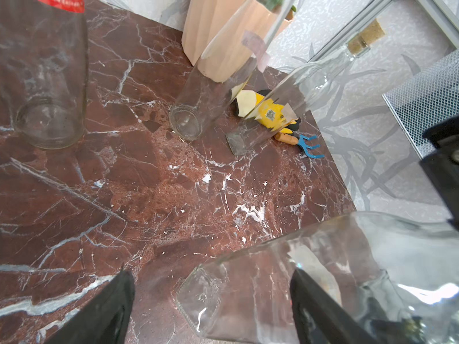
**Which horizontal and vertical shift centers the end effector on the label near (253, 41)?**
4.9cm to the right, 11.3cm up

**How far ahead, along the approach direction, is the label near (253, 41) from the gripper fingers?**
about 20.1cm

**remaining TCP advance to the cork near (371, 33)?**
about 22.0cm

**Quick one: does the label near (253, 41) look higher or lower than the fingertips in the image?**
higher

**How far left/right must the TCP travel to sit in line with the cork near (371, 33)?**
19.7cm to the right

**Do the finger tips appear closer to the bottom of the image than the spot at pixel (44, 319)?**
no

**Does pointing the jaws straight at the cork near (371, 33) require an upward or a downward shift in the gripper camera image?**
up

